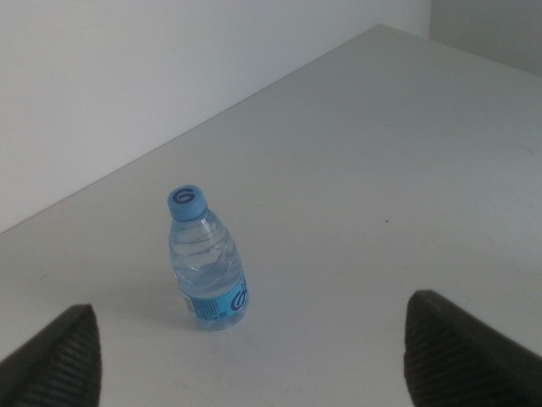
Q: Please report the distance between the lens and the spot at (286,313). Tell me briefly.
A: 52.0 centimeters, roughly.
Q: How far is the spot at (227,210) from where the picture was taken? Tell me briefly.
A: I'd say 63.8 centimeters.
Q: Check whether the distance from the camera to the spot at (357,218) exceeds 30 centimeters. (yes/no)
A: Yes.
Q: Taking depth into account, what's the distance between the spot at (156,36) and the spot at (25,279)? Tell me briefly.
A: Straight line: 35.1 centimeters.
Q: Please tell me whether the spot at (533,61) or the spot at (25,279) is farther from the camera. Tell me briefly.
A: It would be the spot at (533,61).
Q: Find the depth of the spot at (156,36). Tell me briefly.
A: 67.2 centimeters.
